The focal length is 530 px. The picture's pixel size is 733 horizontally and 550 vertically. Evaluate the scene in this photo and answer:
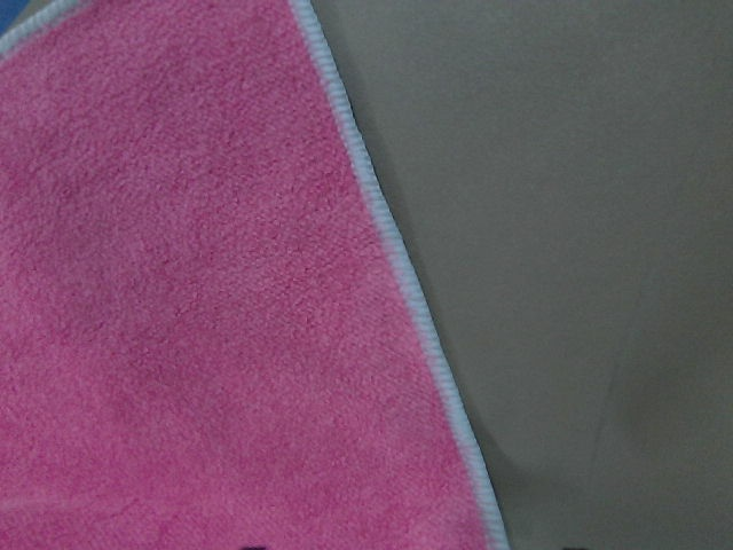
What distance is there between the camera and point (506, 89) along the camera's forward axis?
0.512 feet

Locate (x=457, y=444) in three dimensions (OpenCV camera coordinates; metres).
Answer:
(0.030, 0.056, 0.172)

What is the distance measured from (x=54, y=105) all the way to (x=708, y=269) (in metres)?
0.226

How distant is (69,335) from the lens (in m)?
0.205

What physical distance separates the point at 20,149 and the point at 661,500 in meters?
0.255

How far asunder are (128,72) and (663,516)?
22.8 cm

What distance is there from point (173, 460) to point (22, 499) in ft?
0.267

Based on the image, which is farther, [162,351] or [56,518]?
[56,518]

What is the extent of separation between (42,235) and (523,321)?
7.10 inches

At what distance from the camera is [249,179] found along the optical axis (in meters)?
0.177

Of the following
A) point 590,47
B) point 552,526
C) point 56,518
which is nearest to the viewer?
point 590,47

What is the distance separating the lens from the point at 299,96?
169 millimetres

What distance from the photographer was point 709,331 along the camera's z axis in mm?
152

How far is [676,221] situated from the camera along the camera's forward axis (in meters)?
0.150

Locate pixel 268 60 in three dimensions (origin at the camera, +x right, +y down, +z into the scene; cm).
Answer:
(-3.2, -6.9, 17.0)

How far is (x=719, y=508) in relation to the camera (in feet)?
0.516

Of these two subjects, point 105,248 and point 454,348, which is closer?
point 454,348

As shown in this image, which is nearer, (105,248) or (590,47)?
(590,47)

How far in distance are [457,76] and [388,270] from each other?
6.3 cm

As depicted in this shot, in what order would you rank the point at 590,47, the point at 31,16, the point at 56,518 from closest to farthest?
the point at 590,47 → the point at 31,16 → the point at 56,518

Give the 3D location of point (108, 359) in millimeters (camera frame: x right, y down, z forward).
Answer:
(-99, 33, 202)

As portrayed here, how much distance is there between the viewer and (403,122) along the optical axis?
0.165 meters

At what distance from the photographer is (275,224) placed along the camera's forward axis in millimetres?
177
